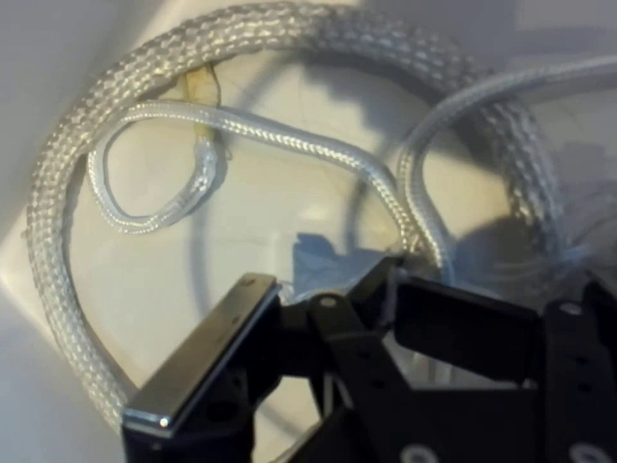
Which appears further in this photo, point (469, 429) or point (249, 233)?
point (249, 233)

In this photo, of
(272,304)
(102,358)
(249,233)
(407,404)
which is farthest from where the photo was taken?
(102,358)

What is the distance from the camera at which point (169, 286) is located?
0.20 meters

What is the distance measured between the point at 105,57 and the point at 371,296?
0.463 feet

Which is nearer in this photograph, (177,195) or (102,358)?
(177,195)

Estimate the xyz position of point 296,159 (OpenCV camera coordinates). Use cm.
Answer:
(-0.4, -2.6, 17.3)

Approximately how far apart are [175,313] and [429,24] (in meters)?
0.15

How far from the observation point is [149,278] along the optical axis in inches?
8.04

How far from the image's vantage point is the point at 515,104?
14.2 cm

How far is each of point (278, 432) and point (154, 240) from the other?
3.80 inches

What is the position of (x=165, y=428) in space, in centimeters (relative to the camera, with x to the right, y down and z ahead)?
(-2.5, 3.4, 8.2)

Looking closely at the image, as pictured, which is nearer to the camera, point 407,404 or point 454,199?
point 407,404

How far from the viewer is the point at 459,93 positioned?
14.3cm

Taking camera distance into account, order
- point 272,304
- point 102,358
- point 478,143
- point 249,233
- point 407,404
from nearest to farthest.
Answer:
point 407,404
point 272,304
point 478,143
point 249,233
point 102,358

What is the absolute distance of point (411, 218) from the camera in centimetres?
15.9

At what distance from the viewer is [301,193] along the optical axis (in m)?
0.17

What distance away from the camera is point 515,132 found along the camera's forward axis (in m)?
0.14

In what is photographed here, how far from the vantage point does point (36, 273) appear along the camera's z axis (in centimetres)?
21.6

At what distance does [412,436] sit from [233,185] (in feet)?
0.42

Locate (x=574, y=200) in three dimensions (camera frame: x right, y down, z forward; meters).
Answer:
(0.083, -0.010, 0.147)

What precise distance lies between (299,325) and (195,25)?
11.4 cm

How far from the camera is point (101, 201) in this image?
19.9 cm
